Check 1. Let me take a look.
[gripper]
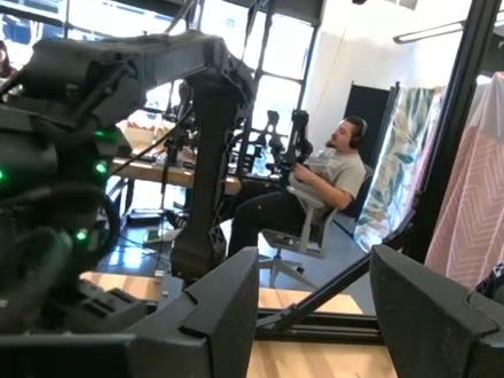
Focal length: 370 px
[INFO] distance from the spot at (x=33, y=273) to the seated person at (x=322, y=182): 2.0 m.
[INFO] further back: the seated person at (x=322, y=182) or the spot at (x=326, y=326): The seated person at (x=322, y=182).
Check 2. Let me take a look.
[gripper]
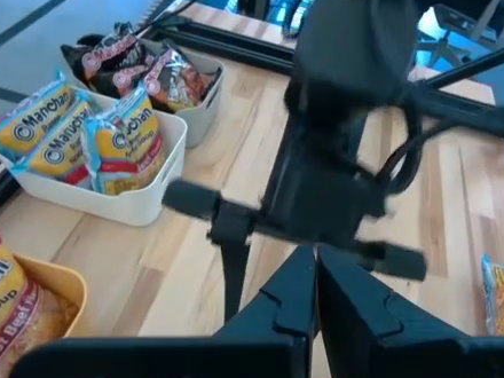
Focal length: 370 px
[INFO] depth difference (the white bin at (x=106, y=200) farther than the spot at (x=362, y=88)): 0.3 m.
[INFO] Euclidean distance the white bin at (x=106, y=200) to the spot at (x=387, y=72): 0.4 m.
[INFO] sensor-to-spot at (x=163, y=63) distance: 0.5 m.
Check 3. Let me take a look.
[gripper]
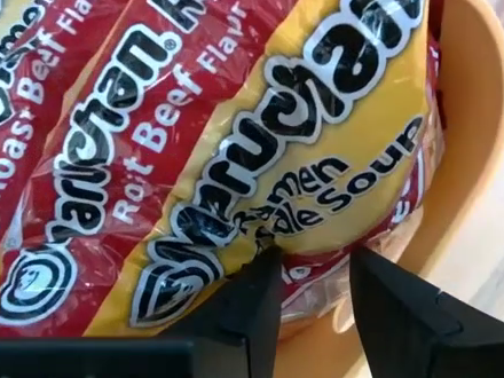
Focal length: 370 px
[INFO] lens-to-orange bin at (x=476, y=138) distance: 0.1 m.
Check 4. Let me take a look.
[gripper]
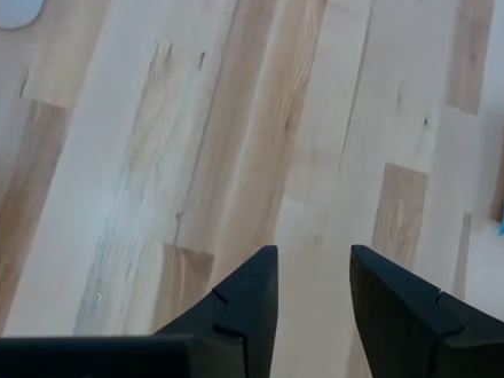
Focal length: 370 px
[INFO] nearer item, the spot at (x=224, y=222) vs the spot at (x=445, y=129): The spot at (x=224, y=222).
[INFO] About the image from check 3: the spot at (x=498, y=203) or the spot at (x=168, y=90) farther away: The spot at (x=498, y=203).
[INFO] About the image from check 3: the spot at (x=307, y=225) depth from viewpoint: 0.1 m.
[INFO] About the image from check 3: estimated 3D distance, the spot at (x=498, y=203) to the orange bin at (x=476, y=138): 0.1 m.
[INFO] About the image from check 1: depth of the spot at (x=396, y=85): 4.3 m.
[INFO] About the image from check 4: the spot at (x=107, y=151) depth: 0.3 m.
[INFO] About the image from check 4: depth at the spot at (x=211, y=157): 0.3 m.
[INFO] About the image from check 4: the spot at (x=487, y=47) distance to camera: 0.4 m.
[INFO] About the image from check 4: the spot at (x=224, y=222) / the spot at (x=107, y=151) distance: 0.1 m.
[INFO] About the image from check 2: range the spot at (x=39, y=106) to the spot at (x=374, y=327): 0.5 m.
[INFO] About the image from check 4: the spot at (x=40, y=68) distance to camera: 0.3 m.
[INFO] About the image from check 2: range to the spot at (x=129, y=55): 0.6 m.
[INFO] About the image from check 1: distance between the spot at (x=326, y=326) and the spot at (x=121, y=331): 0.5 m.
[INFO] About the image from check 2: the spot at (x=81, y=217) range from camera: 0.5 m.
